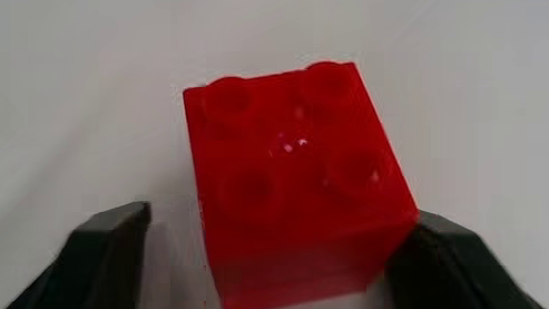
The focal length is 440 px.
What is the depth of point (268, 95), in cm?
8.0
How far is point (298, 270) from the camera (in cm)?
7.8
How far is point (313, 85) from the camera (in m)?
0.080
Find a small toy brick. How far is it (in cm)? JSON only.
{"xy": [306, 204], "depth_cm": 7.0}
